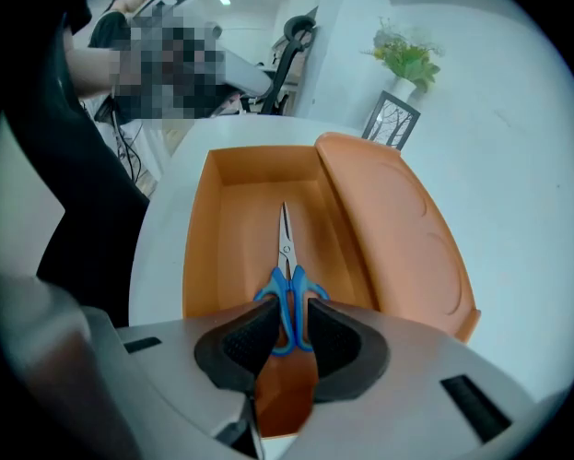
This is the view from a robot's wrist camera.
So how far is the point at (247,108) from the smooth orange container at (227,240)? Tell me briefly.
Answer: approx 1485 mm
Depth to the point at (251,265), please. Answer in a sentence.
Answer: I'd estimate 165 mm.
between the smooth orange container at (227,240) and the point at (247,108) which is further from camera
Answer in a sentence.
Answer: I think the point at (247,108).
